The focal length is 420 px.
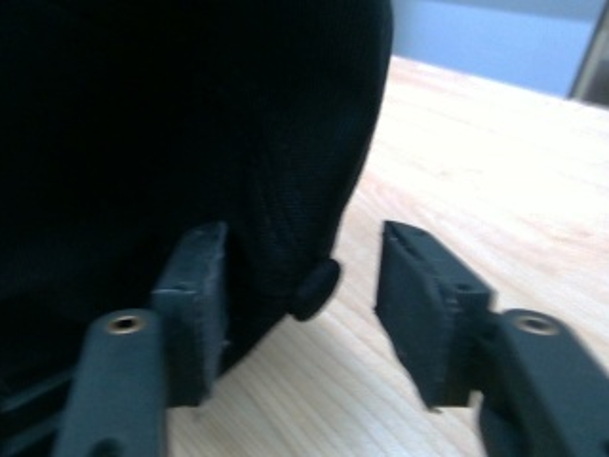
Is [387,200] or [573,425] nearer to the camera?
[573,425]

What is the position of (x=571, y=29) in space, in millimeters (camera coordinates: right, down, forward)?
(693, -518, 1138)

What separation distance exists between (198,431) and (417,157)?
0.270 metres

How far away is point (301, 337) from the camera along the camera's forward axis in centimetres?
22.4

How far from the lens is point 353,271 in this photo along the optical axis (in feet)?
0.854

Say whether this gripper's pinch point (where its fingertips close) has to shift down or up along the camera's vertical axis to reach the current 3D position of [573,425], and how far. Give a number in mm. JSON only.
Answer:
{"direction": "down", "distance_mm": 17}

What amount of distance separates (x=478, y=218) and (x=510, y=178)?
60mm

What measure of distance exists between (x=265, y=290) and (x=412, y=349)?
0.051 metres

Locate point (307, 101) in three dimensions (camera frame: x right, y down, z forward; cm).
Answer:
(0.1, -3.6, 11.9)

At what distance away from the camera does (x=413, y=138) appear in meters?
0.381

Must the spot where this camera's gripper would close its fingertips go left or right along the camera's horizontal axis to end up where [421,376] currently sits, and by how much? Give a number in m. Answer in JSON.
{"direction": "right", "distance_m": 0.024}

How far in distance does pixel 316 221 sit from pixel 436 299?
53 millimetres

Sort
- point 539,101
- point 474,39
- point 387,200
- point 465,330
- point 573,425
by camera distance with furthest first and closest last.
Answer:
point 474,39 > point 539,101 > point 387,200 > point 465,330 > point 573,425

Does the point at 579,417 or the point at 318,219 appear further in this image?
the point at 318,219

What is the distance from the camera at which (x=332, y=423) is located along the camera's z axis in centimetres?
18.9

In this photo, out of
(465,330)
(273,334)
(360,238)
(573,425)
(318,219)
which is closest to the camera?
(573,425)

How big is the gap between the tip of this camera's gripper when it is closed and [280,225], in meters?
0.014

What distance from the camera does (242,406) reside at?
7.69 inches

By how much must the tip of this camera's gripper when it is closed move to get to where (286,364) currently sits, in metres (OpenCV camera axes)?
(-0.008, 0.063, 0.099)

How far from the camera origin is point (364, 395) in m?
0.199

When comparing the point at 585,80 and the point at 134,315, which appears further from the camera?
the point at 585,80

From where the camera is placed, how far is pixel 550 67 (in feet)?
3.961

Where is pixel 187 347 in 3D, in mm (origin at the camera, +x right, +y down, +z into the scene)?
(-21, 21, 72)

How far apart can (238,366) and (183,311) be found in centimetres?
15.2

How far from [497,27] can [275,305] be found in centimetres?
136.7

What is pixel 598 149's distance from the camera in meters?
0.351

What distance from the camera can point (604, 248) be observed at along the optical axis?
0.267 metres
